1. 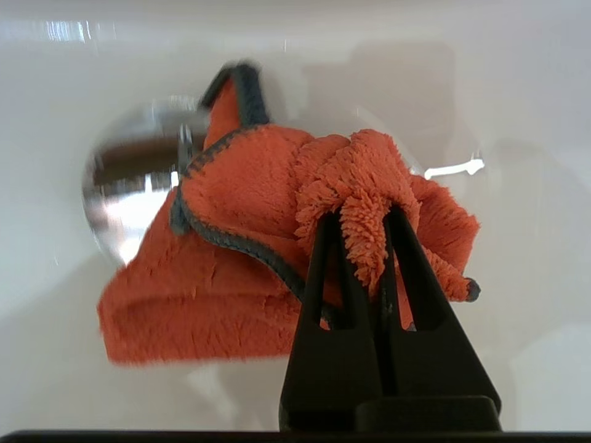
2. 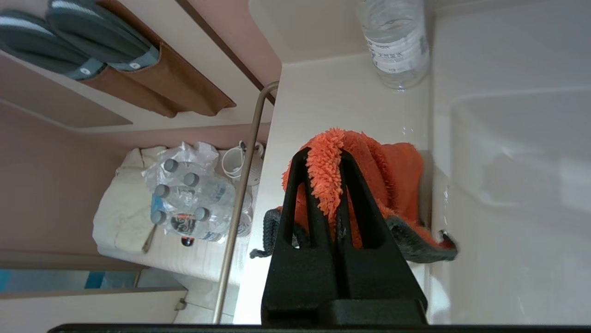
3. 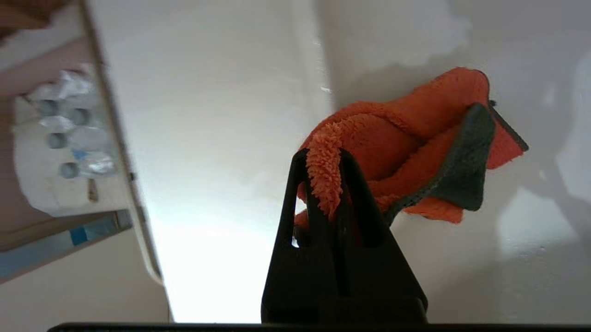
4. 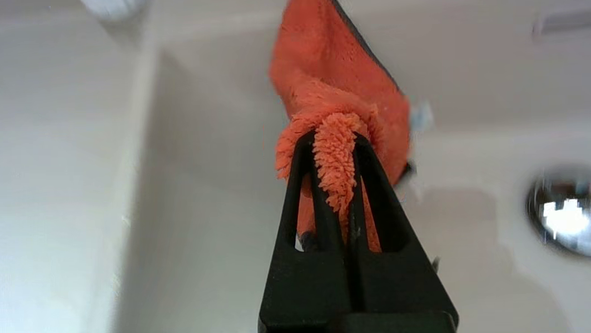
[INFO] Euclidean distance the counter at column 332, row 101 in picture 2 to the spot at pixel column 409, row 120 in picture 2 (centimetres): 11
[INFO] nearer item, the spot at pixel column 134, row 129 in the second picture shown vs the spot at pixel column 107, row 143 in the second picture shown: spot at pixel column 134, row 129 in the second picture shown
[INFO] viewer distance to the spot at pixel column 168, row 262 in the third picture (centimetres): 34
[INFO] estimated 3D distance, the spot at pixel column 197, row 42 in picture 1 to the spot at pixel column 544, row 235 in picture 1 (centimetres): 17
